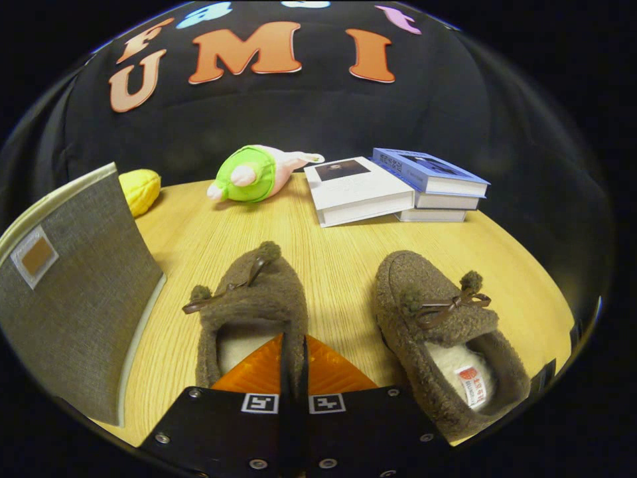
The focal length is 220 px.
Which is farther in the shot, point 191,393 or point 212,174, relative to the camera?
point 212,174

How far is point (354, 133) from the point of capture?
0.613 metres

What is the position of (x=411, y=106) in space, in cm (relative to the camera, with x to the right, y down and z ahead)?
(33.1, -51.7, 55.8)

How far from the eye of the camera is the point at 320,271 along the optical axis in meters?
0.254

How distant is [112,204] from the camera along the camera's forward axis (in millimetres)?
132

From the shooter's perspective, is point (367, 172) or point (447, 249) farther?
point (367, 172)

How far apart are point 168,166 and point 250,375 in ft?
2.558

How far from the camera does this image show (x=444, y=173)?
0.321m

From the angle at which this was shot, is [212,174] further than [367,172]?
Yes

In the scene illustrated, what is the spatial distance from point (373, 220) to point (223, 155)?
1.733ft

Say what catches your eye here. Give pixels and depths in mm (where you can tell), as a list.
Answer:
- wooden table (330, 265): 262 mm
- grey storage box (77, 292)
- green plush toy (253, 174): 337 mm

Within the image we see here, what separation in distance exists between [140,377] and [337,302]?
225mm

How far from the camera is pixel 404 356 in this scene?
0.116m

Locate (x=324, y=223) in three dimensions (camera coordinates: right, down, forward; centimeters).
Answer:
(0.9, -2.8, 34.3)

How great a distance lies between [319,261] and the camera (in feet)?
0.885

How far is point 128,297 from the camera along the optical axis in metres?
0.143

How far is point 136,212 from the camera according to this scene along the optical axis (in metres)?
0.351
